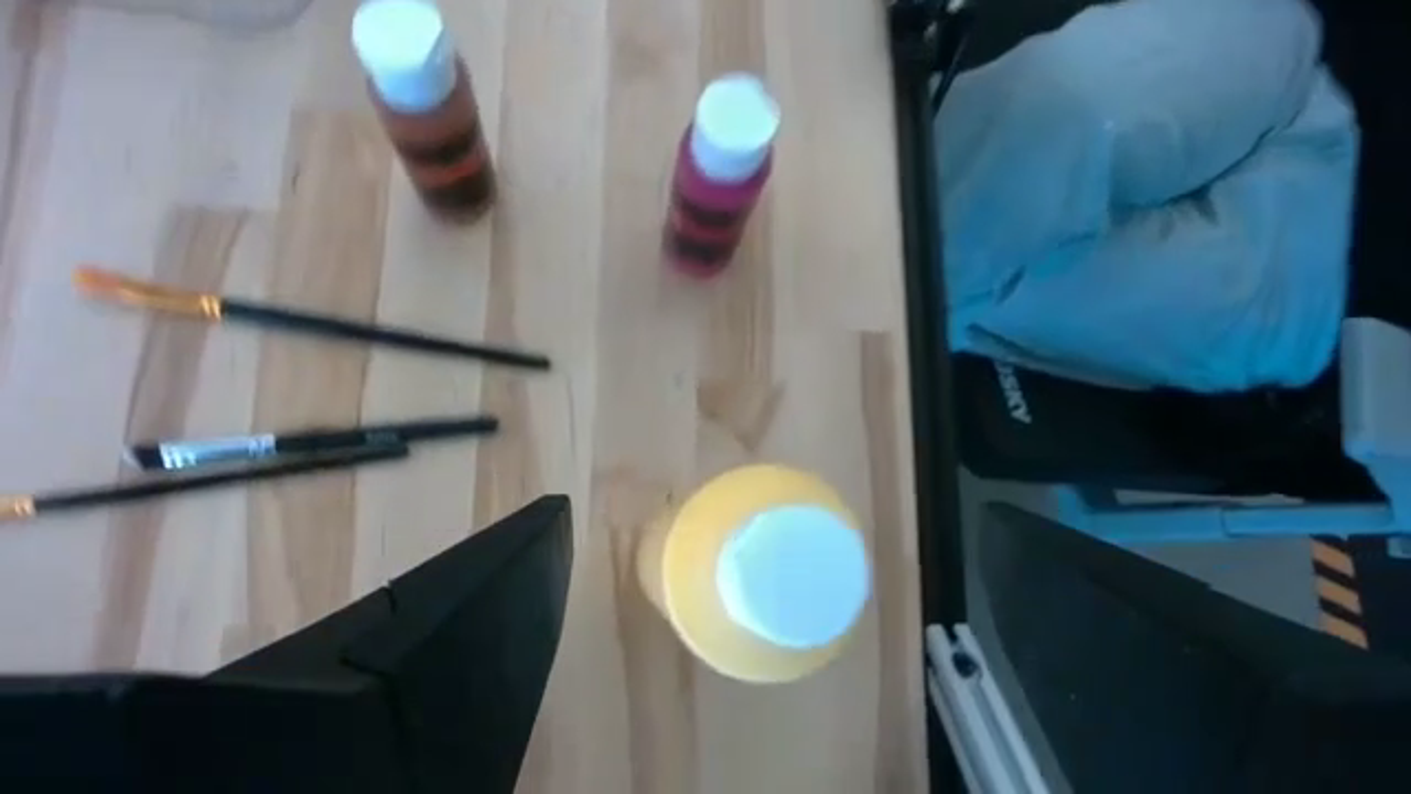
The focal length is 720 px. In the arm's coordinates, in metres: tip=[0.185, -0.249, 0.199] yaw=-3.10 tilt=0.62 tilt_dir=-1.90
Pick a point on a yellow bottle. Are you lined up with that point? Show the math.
Yellow bottle: at (759, 578)
Where the gripper would land, going straight down: (737, 534)
Error right in the image ≈ 0.005 m
Error up in the image ≈ -0.008 m
Image right, in the arm's axes = (cos(yaw), sin(yaw)) = (cos(-3.10), sin(-3.10)) = (-0.999, -0.042)
Image up, in the arm's axes = (-sin(yaw), cos(yaw)) = (0.042, -0.999)
Move = error right · image right + error up · image up = 0.005 · (-0.999, -0.042) + (-0.008) · (0.042, -0.999) = (-0.005, 0.008) m
Goal = tip + move = (0.185, -0.249) + (-0.005, 0.008) = (0.180, -0.241) m
Distance to move = √((-0.005)² + 0.008²) = 0.009 m
Lined up (within 0.02 m)? 0.009 < 0.02, so yes
